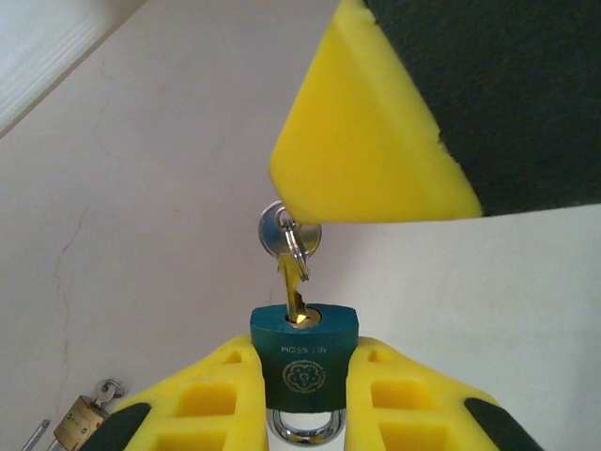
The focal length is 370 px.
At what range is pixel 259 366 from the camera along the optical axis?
78mm

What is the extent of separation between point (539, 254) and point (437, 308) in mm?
76

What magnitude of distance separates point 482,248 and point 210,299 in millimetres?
195

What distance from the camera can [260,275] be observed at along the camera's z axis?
0.905 feet

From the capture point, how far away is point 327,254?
0.271 metres

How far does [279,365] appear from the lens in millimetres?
84

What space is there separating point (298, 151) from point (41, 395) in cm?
30.7

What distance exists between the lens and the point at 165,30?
1.654 feet

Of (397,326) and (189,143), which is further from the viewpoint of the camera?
(189,143)

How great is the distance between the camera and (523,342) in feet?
0.697

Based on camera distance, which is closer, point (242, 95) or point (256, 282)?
point (256, 282)

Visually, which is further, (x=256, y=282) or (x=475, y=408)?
(x=256, y=282)

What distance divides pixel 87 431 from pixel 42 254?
0.183 meters

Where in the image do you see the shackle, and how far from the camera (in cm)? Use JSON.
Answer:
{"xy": [302, 427], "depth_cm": 9.1}

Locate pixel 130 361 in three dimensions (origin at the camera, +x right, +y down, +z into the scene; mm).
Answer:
(-123, 98, 265)

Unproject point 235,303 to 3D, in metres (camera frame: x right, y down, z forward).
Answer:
(-0.048, 0.057, 0.269)

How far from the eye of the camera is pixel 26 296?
0.319 m

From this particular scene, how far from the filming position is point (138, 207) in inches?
13.49
